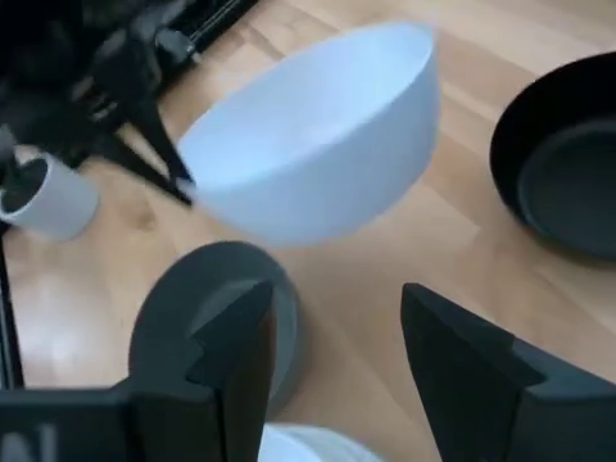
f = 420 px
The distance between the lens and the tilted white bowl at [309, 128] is 0.29 m.
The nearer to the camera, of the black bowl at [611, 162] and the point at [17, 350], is the black bowl at [611, 162].
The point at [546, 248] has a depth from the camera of 0.31 m.
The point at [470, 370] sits 0.07 m from the camera.
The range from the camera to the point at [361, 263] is 0.37 m.
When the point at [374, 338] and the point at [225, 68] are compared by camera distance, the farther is the point at [225, 68].
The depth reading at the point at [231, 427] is 0.06 m.
